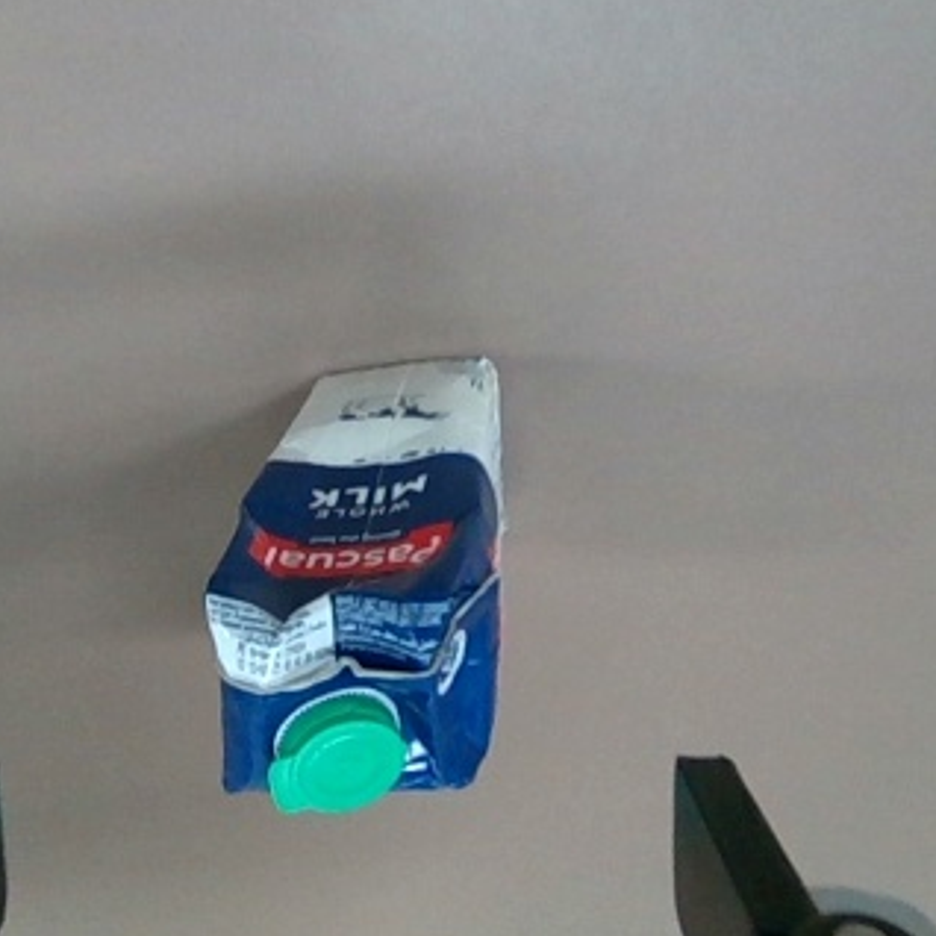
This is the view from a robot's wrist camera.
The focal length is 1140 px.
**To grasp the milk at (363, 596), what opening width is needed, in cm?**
7.7

